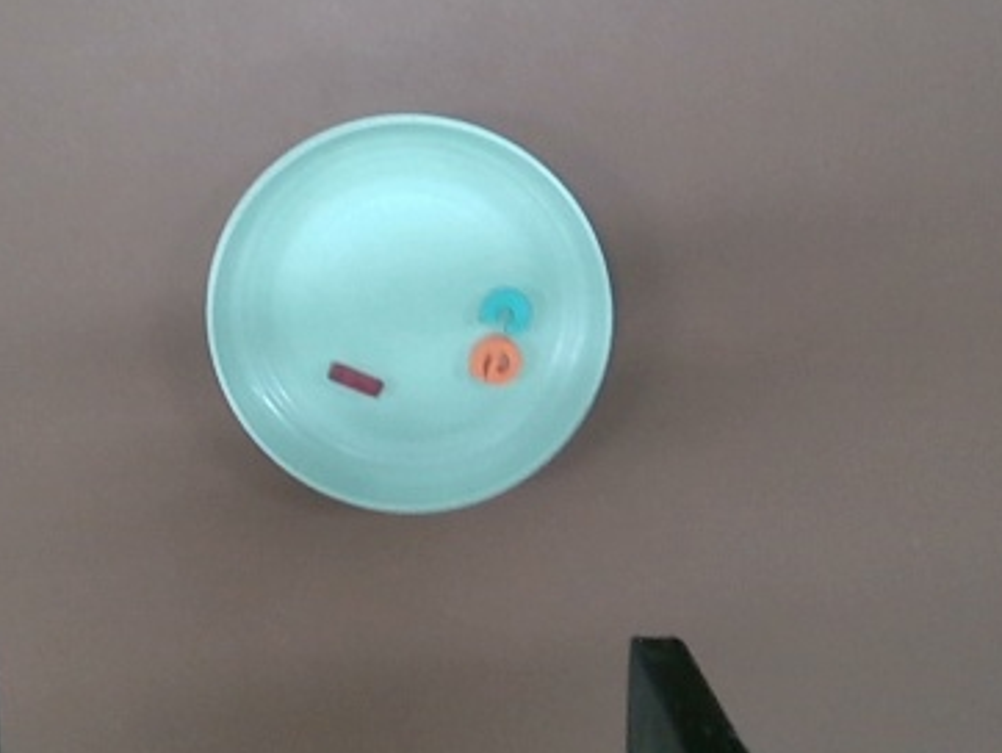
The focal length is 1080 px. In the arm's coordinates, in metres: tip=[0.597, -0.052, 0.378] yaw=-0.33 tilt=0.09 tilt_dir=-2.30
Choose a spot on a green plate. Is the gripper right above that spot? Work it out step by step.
Green plate: at (402, 242)
Going straight down, the gripper lands at: (389, 248)
Offset right in the picture ≈ 0.007 m
Offset up in the picture ≈ 0.004 m
Picture right, in the arm's axes = (cos(yaw), sin(yaw)) = (cos(-0.33), sin(-0.33)) = (0.946, -0.324)
Picture up, in the arm's axes = (-sin(yaw), cos(yaw)) = (0.324, 0.946)
Move = offset right × picture right + offset up × picture up = 0.007 × (0.946, -0.324) + 0.004 × (0.324, 0.946) = (0.008, 0.002) m
Goal = tip + move = (0.597, -0.052) + (0.008, 0.002) = (0.605, -0.050) m
Distance to move = √(0.008² + 0.002²) = 0.008 m
Lined up (within 0.02 m)? 0.008 < 0.02, so yes
